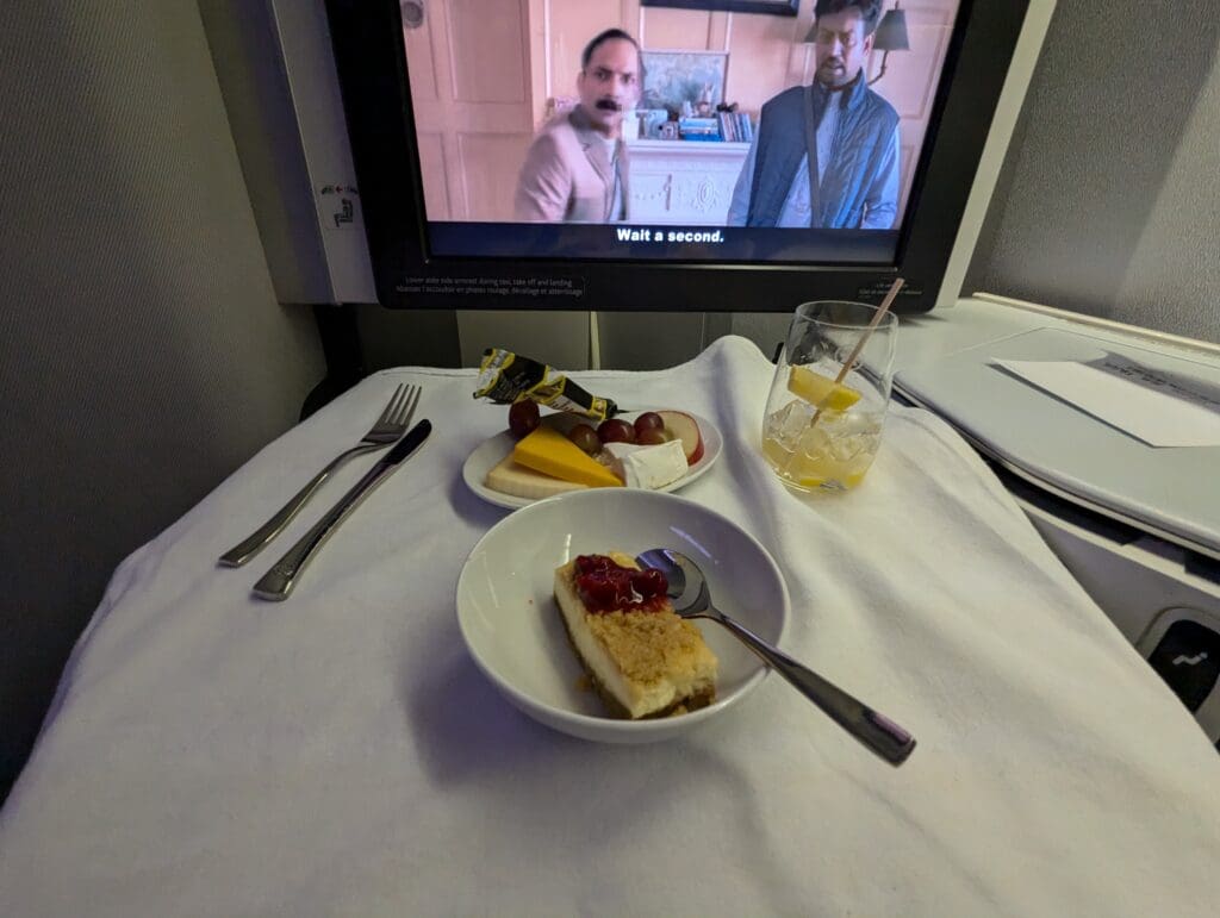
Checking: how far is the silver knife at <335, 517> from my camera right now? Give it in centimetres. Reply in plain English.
From where the picture was taken, the silver knife at <335, 517> is about 36.7 centimetres away.
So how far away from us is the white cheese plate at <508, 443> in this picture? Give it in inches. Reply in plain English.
The range from the camera to the white cheese plate at <508, 443> is 16.6 inches.
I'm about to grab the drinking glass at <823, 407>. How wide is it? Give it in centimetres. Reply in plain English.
Width-wise, the drinking glass at <823, 407> comes in at 6.8 centimetres.
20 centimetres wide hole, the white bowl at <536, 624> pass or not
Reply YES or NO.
YES
